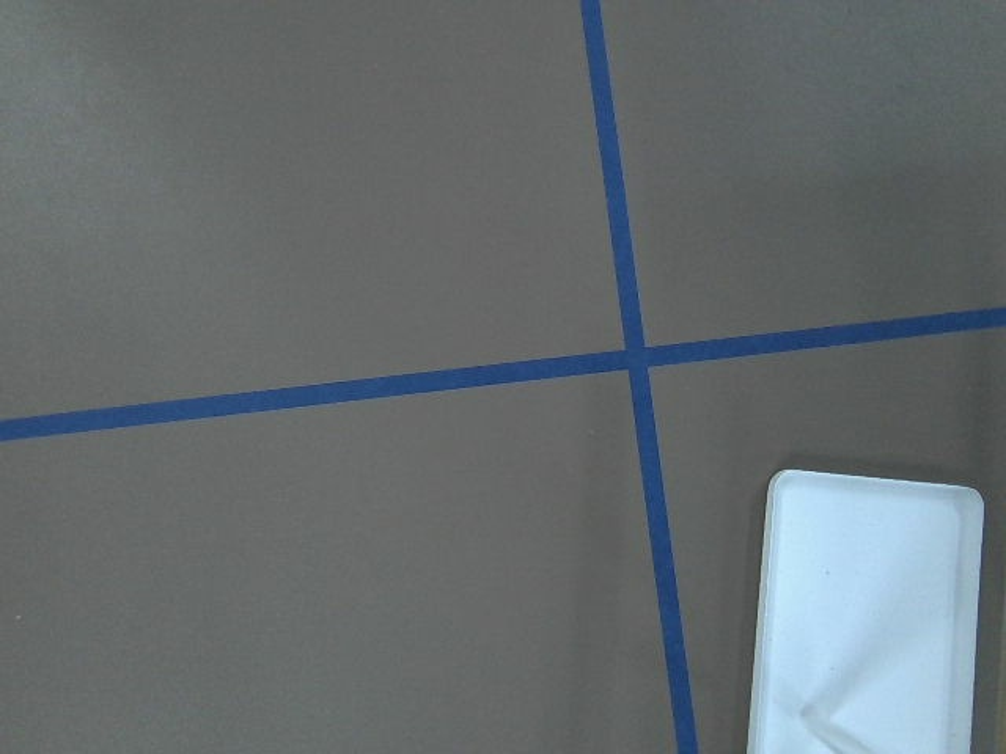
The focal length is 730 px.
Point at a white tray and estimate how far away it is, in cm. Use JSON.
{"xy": [865, 613], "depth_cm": 36.0}
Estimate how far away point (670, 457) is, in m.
0.364
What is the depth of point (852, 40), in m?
0.385
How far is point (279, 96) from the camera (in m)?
0.371
